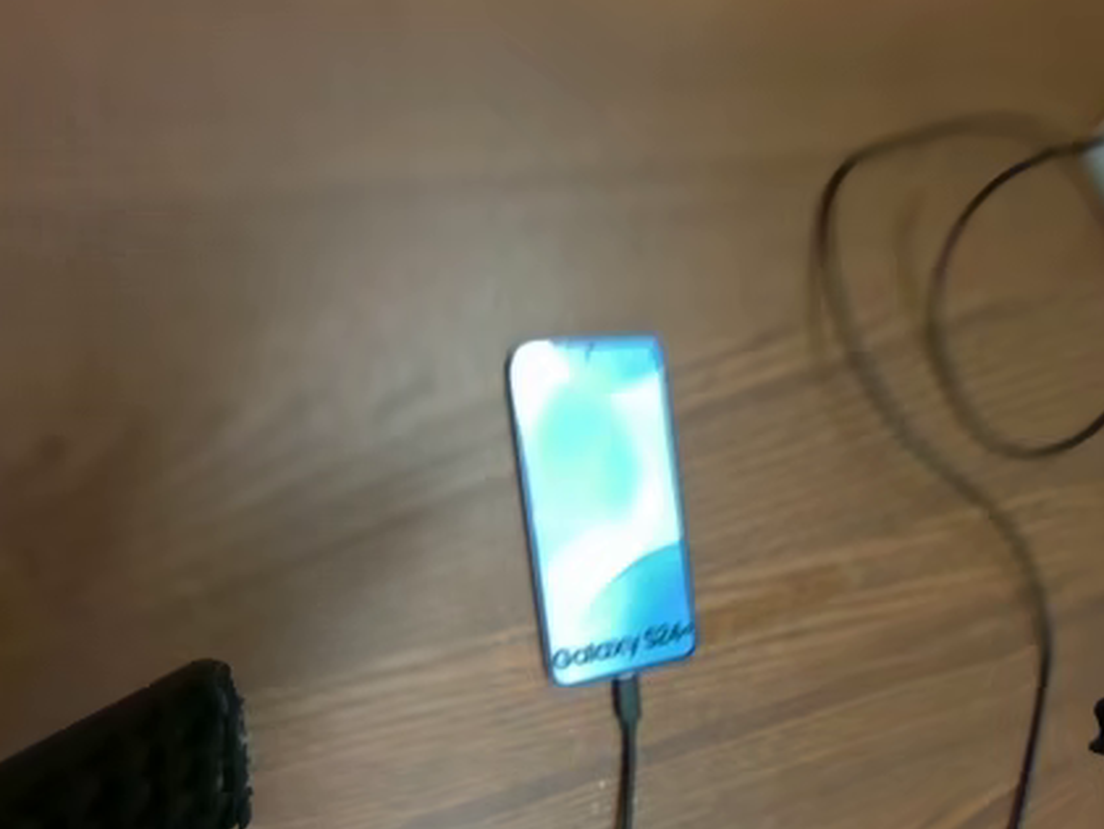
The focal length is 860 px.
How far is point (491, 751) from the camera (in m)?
0.388
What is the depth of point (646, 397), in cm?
41.5
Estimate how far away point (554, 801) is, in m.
0.397
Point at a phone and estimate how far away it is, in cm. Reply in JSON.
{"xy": [586, 381], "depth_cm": 40.4}
